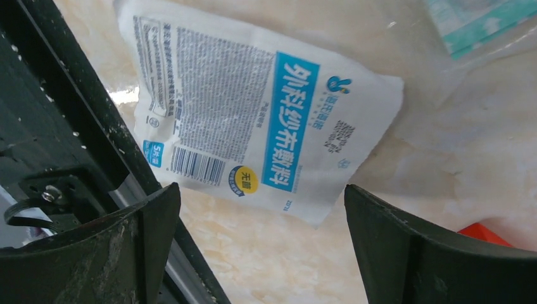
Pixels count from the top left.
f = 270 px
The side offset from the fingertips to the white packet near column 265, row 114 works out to 3 millimeters right.
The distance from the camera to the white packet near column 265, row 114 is 122 millimeters.
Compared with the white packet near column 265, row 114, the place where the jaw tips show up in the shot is lower.
